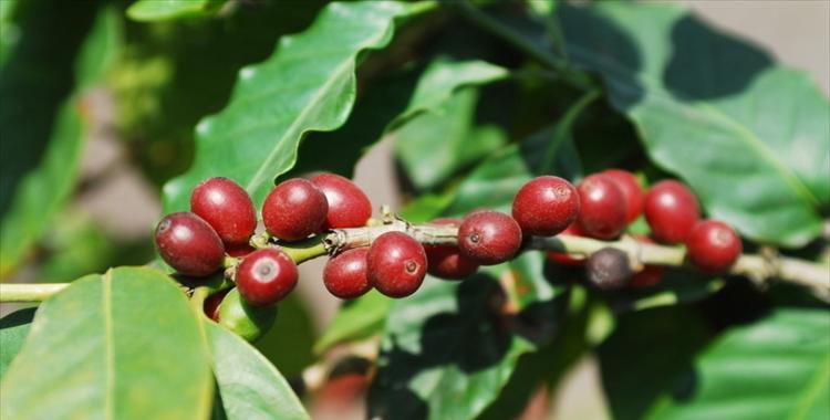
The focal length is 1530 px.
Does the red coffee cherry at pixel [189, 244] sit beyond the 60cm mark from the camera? no
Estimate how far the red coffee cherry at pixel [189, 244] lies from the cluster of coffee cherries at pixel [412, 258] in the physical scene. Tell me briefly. About 4.7cm.
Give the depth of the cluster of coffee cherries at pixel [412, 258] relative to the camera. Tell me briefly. 32.9cm, roughly.
